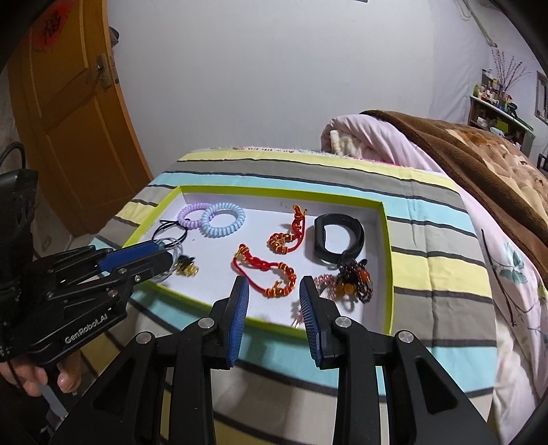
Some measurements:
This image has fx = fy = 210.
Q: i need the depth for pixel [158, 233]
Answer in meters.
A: 0.257 m.
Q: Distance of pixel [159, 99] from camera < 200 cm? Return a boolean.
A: True
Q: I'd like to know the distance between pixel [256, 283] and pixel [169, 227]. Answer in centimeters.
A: 15.7 cm.
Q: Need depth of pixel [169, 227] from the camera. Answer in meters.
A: 0.268 m.
